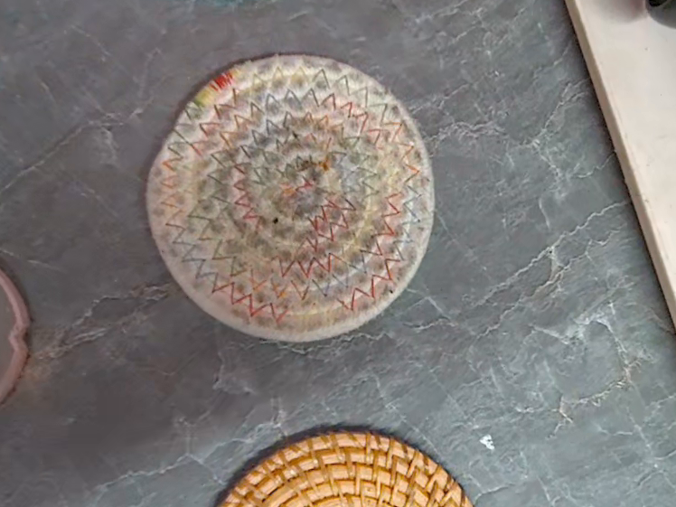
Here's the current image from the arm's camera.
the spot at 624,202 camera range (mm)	250
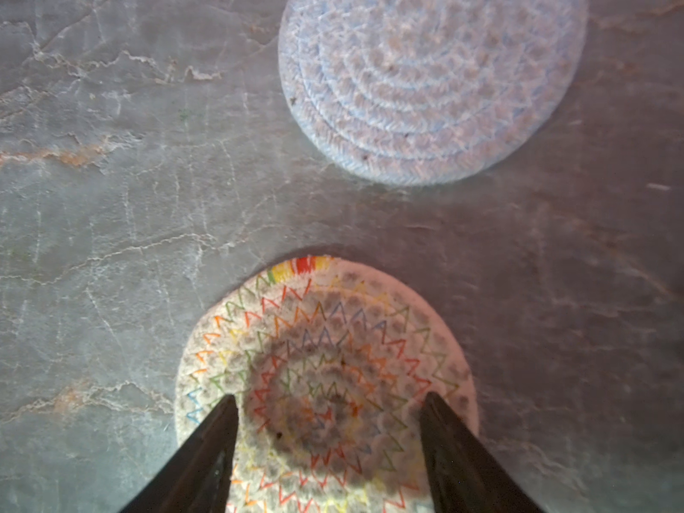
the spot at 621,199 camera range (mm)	101
